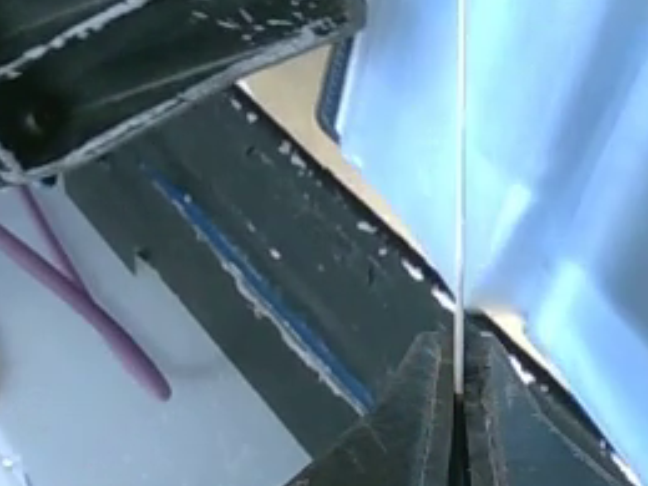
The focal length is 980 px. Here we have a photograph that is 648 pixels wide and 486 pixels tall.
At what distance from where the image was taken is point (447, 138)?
0.21 m

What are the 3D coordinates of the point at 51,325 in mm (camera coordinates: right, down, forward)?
(-150, 46, 574)

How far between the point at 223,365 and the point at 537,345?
18.9 centimetres

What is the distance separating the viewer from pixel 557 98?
0.18 meters

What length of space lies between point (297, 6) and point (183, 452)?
0.31 m

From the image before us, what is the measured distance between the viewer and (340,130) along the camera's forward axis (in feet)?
0.83

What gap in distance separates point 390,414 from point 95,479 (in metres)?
0.54

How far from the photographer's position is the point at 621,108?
0.17m

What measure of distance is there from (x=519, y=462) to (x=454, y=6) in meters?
0.13

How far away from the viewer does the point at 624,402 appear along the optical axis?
19.0 centimetres

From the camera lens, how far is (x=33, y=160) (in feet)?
0.69

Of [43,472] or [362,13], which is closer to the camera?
[362,13]

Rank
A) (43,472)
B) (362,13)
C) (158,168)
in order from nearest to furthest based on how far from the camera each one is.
(362,13), (158,168), (43,472)

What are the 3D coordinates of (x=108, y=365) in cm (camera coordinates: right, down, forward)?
(-10.6, 6.1, 51.0)

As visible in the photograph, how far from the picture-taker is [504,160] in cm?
20.2

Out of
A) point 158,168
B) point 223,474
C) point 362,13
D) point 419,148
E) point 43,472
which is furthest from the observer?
point 43,472

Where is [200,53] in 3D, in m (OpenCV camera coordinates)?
(-0.024, -0.038, 0.200)

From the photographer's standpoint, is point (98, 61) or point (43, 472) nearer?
point (98, 61)

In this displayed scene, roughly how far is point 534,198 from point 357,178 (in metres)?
0.08

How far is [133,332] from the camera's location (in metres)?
0.46

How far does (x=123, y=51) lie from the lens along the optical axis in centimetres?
20.3

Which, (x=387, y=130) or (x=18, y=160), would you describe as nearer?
(x=18, y=160)

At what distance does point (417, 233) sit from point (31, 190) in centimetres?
32.5
